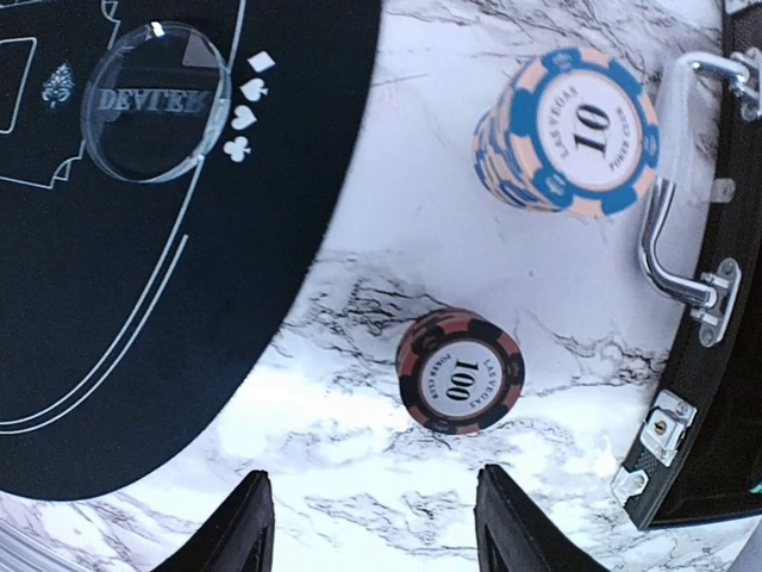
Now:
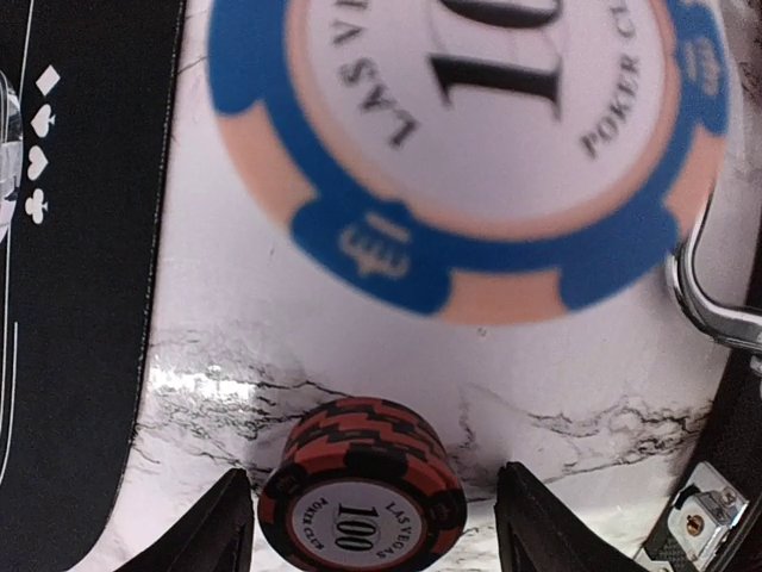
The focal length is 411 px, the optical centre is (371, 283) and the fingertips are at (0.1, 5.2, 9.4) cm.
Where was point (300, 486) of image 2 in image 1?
[437, 344]
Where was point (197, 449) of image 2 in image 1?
[329, 344]
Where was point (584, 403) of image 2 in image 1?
[586, 332]
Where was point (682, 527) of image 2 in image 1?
[652, 432]
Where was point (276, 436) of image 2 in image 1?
[395, 334]
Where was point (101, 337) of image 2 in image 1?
[276, 252]
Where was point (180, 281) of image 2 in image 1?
[351, 218]
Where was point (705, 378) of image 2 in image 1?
[664, 334]
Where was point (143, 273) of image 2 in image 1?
[325, 209]
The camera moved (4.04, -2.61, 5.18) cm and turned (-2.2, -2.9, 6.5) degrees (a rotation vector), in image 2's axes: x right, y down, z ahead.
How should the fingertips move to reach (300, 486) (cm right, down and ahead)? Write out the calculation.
Match in image 1: (437, 344)
Lens distortion: too large to triangulate
Depth ≈ 6.9 cm
Right of the camera ≈ -1.3 cm
Down from the camera ≈ 3.8 cm
From the fingertips = (right, down, depth) - fingertips = (-1.3, 3.8, 6.9) - (0.1, 5.2, 9.4) = (-1.4, -1.4, -2.5) cm
Between the fingers? no
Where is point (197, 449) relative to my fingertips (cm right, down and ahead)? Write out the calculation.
Match in image 1: (329, 344)
Lens distortion: too large to triangulate
Depth ≈ 9.5 cm
Right of the camera ≈ -4.5 cm
Down from the camera ≈ 4.3 cm
From the fingertips = (right, down, depth) - fingertips = (-4.5, 4.3, 9.5) - (0.1, 5.2, 9.4) = (-4.6, -0.9, 0.1) cm
Between the fingers? maybe
